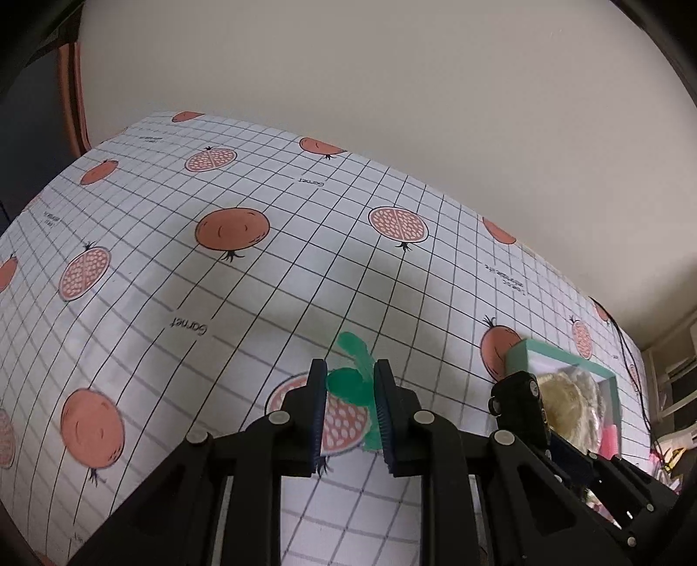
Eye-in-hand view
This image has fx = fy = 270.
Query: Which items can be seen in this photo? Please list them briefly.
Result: Fruit-patterned tablecloth, green object, teal-edged box with contents, black gripper, pale wall.
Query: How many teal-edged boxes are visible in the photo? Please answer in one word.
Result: One
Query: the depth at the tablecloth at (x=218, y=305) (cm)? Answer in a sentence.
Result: From the lens, the tablecloth at (x=218, y=305) is about 19.1 centimetres away.
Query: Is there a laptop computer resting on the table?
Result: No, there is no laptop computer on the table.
